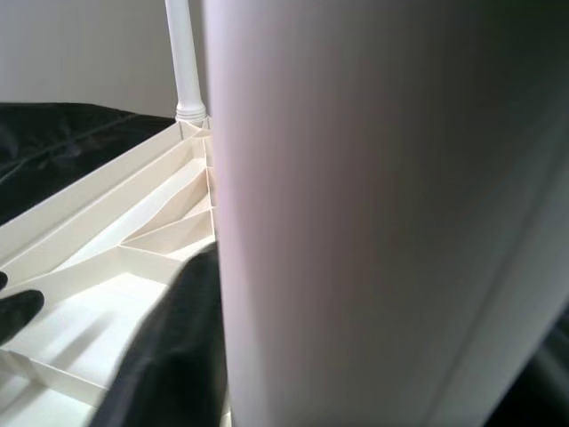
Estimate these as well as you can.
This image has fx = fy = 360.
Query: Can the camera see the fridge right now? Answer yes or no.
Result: No
Query: From this vantage point, how far off is the surface at (x=449, y=330)?
Result: 6.1 cm
Query: Now find how far the leg at (x=383, y=213) is from the surface at (x=446, y=329).
Result: 2.5 cm
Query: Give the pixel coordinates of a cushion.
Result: Not in the image
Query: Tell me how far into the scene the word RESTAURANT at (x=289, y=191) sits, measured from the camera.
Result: No word RESTAURANT visible
